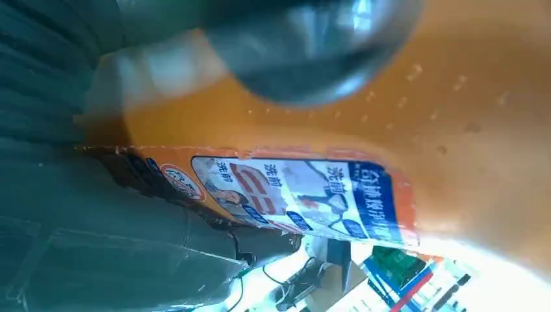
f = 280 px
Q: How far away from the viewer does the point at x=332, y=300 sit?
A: About 95.0cm
